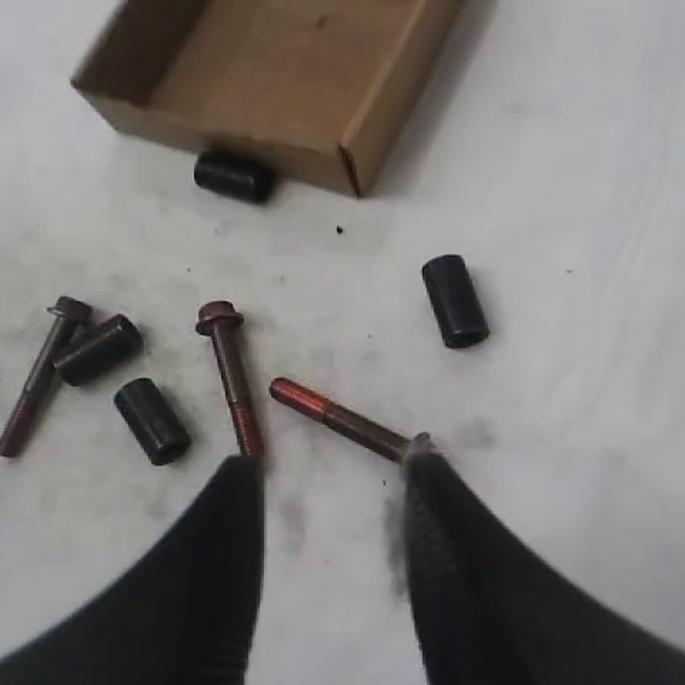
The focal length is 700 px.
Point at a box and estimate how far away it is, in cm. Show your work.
Location: (307, 86)
Opposite edges: (86, 97), (415, 97)
Size in pixels = 415 - 86 = 329 px
Real size ≈ 15.1 cm
Depth = focal length * real size / size in pixels = 700 * 15.1 / 329 = 32.1 cm
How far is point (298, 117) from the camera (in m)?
0.330
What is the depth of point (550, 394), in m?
0.253
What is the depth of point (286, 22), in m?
0.358
